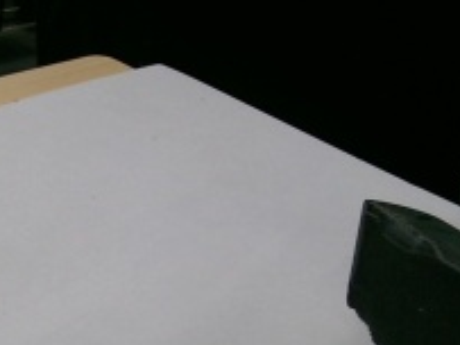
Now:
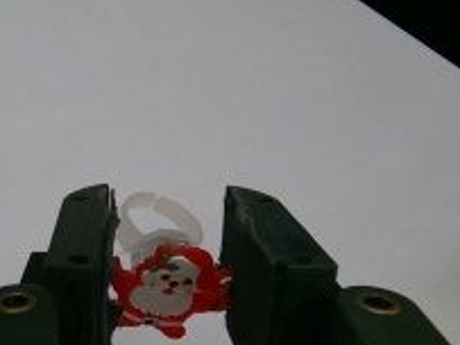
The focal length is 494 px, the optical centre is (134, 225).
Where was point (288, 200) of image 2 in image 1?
[156, 324]
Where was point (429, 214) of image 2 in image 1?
[304, 307]
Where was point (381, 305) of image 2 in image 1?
on the gripper
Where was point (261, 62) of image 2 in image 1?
[134, 180]
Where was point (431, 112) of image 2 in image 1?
[305, 196]
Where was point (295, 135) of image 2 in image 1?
[166, 250]
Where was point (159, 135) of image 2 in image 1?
[24, 280]
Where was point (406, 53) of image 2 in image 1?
[280, 140]
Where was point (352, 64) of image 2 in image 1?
[226, 163]
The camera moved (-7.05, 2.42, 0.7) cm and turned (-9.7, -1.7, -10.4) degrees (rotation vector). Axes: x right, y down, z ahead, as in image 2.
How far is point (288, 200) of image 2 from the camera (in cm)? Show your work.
In image 1: (156, 324)
Lens distortion: small
With the camera's turn undone = (156, 324) rotated by (9.7, 1.7, 10.4) degrees = (160, 243)
Shift in x = 160 − 288 = -128 px
Pixels from centre = 160 − 134 = 26 px
Depth = (focal length × move right − pixels from centre × move ahead) / shift = (494 × (-7.05) − 26 × 0.7) / (-128) = (-3482.7 − 18.2) / (-128) = -3500.9 / (-128) = 27.4 cm
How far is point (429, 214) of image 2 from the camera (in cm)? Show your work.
In image 1: (304, 307)
Lens distortion: small
With the camera's turn undone = (304, 307) rotated by (9.7, 1.7, 10.4) degrees = (307, 254)
Shift in x = 307 − 429 = -122 px
Pixels from centre = 307 − 134 = 173 px
Depth = (focal length × move right − pixels from centre × move ahead) / shift = (494 × (-7.05) − 173 × 0.7) / (-122) = (-3482.7 − 121.1) / (-122) = -3603.8 / (-122) = 29.5 cm
